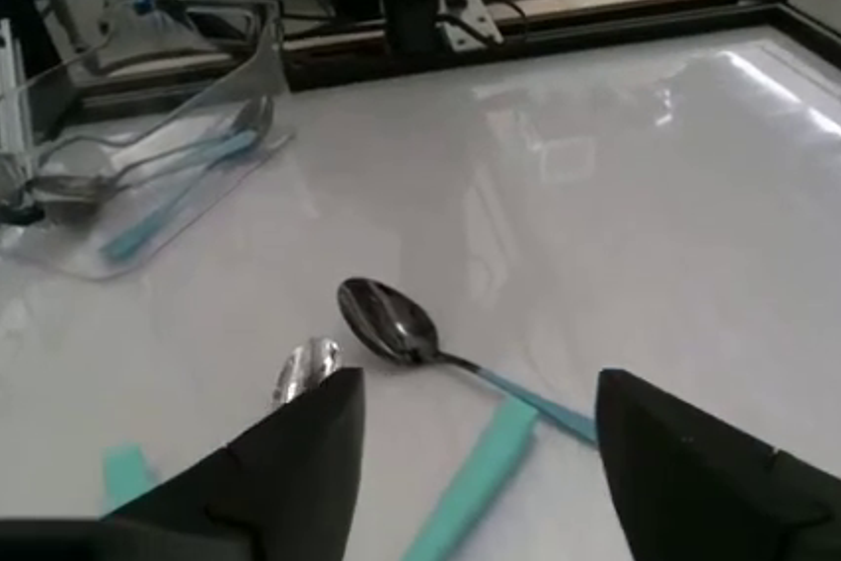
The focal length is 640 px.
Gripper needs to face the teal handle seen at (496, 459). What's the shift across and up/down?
0.024 m right, then 0.119 m down
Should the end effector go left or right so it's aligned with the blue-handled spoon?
Left
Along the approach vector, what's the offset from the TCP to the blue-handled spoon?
0.219 m
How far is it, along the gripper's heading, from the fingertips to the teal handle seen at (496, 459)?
0.151 m
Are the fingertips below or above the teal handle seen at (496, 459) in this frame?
Above
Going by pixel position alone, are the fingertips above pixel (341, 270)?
No
